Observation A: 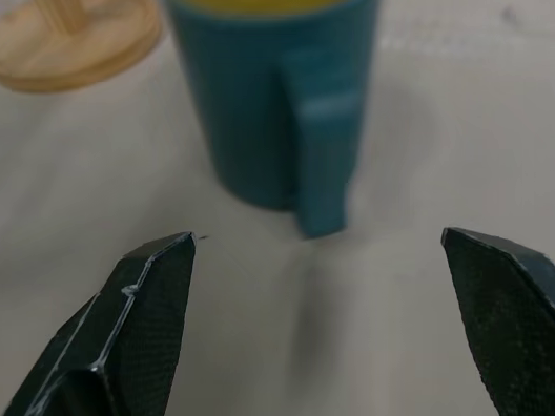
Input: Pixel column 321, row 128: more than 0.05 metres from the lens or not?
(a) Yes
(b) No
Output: a
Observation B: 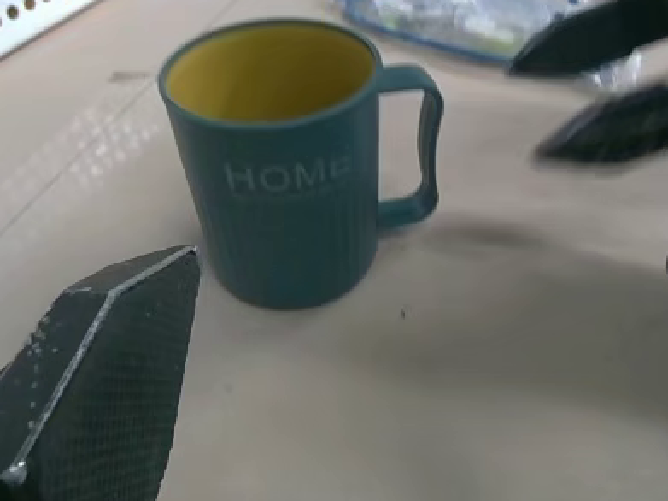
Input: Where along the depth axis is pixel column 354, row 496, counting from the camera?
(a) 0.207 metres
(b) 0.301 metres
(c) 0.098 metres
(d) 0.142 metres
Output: a
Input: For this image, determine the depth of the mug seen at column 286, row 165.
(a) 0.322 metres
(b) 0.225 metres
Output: b
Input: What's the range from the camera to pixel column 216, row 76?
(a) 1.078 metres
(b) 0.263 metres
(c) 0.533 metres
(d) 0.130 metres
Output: b
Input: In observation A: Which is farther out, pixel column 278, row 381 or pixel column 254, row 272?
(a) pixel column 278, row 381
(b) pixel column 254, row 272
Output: b
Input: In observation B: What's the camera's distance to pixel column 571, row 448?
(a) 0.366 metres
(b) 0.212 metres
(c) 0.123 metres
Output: b
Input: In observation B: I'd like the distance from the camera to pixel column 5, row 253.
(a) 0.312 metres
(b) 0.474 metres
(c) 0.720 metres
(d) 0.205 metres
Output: a
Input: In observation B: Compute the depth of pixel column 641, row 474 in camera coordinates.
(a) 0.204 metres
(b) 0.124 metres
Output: a
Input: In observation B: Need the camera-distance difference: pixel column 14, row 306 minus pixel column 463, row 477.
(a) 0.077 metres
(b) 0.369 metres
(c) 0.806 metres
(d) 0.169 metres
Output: a
